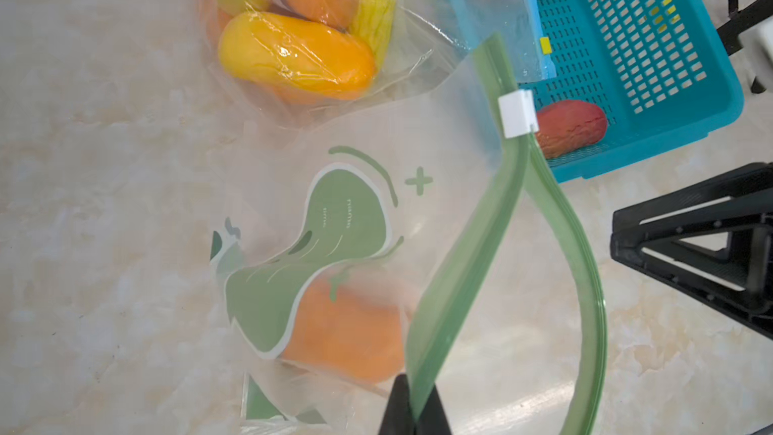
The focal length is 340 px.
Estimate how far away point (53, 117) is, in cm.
32.0
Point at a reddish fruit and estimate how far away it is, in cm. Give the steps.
Location: (573, 123)
Edge pixels: (562, 101), (578, 148)
Apparent size = sqrt((578 - 562)^2 + (148 - 101)^2) = 50 px
Physical size: about 5.0 cm
Depth = focal length * physical size / apparent size = 340 * 5.0 / 50 = 34.0 cm
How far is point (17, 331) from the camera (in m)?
0.286
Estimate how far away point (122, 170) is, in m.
0.323
